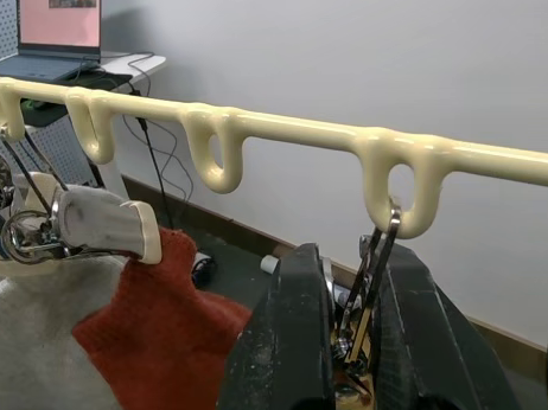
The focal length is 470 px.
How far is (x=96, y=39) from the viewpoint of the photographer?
1036 mm

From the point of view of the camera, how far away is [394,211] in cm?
8.2

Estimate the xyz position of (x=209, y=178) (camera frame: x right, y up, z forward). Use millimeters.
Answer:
(-14, 6, 103)

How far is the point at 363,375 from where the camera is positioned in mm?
84

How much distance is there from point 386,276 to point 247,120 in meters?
0.04

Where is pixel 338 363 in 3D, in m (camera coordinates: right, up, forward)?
(0.012, -0.029, 0.083)

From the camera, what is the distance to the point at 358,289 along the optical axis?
0.284ft

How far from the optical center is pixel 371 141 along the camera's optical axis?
8.0cm

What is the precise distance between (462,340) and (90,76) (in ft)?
3.43

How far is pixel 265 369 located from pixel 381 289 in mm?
28

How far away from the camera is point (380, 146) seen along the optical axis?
80 millimetres

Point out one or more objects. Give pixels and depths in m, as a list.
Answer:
- laptop (59,4): 1.087 m
- metal clip (383,252): 0.082 m

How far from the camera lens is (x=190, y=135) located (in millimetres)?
100

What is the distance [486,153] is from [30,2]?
1.34 metres

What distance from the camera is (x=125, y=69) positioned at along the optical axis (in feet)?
3.26
